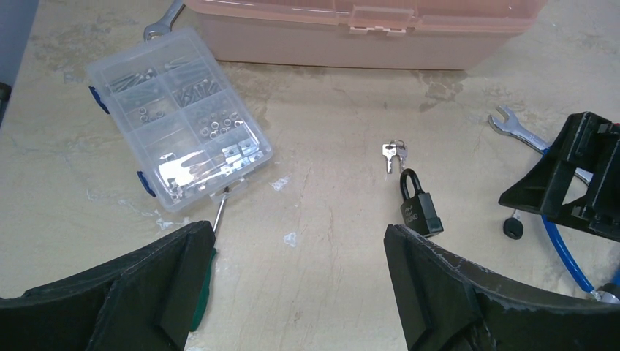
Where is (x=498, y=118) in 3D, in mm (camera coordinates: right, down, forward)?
(283, -91, 480)

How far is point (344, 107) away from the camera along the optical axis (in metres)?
0.443

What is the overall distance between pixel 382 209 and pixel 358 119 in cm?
13.0

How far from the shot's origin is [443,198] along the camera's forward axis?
0.426 metres

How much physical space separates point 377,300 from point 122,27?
0.492 metres

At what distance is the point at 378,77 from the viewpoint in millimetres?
467

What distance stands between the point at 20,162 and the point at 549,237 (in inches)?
26.64

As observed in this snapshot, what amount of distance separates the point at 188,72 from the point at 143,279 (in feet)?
1.132

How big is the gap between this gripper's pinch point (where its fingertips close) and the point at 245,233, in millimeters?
239

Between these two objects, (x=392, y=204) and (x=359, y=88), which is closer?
(x=392, y=204)

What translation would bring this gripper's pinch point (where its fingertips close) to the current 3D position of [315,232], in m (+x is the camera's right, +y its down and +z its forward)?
(0.009, 0.042, 0.237)

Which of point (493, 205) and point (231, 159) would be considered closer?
point (231, 159)

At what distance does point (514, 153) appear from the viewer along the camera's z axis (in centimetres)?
46.6

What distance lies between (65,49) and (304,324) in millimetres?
460

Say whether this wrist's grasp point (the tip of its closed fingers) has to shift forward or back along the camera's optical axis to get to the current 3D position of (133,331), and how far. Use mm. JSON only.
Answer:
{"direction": "back", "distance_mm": 65}

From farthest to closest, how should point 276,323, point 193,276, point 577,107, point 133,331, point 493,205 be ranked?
point 577,107 → point 493,205 → point 276,323 → point 193,276 → point 133,331

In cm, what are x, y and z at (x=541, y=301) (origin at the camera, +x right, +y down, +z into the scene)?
(4.5, 2.5, 6.2)

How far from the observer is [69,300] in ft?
0.201

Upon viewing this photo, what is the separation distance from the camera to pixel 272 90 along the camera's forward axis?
0.434 metres

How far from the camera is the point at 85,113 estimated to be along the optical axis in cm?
38.4

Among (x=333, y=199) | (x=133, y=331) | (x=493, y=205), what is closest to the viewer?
(x=133, y=331)

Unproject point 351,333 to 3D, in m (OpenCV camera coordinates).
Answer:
(0.042, 0.178, 0.358)

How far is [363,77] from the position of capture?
0.463 m

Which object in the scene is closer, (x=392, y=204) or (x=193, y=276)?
(x=193, y=276)

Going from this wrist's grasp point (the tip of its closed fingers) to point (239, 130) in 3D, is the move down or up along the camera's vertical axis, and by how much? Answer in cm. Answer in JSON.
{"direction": "up", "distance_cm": 8.0}

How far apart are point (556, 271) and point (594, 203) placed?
19.7 centimetres

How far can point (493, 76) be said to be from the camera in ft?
1.655
